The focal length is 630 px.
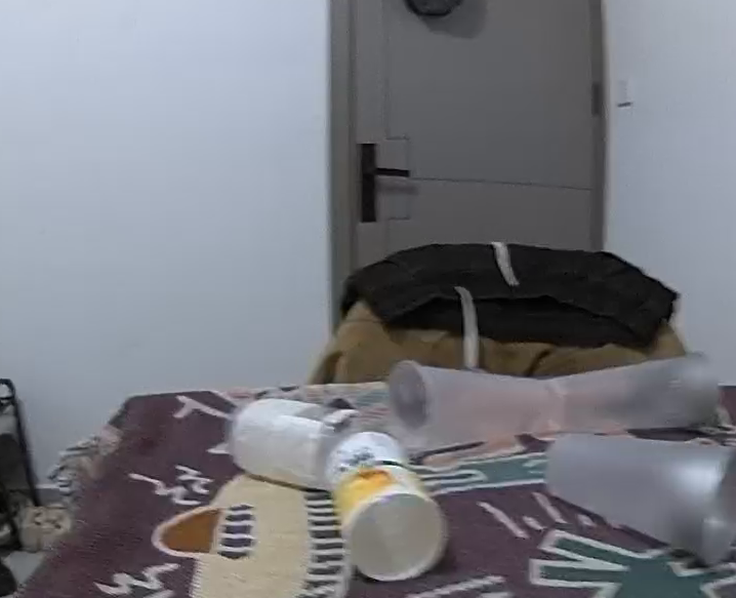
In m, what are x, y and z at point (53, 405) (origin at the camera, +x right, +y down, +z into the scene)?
(-1.013, 0.305, 1.835)

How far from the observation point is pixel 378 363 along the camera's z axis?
0.870m

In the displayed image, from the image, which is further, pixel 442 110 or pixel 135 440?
pixel 442 110

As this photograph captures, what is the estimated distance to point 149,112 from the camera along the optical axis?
1.759m

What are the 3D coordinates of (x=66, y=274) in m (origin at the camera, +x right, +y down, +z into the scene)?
(-0.918, -0.108, 1.785)

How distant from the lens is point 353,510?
0.365 metres

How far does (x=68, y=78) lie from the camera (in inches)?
66.81

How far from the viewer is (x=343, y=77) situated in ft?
5.990

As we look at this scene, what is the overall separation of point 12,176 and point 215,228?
26.59 inches

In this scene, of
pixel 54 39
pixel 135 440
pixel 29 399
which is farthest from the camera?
pixel 29 399

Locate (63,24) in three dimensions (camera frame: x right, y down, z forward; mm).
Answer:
(-916, -895, 1663)

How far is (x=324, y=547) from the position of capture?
412mm

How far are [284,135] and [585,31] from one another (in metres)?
1.057

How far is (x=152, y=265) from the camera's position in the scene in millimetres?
1828

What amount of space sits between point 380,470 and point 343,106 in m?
1.602

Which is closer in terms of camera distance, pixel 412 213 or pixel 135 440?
pixel 135 440

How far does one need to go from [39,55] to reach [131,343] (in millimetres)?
972

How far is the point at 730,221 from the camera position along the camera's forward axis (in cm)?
136.2

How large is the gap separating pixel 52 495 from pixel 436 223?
5.059 ft

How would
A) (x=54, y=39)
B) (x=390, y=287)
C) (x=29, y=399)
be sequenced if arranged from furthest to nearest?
(x=29, y=399)
(x=54, y=39)
(x=390, y=287)

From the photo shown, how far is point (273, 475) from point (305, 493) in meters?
0.033

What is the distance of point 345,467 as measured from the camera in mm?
420
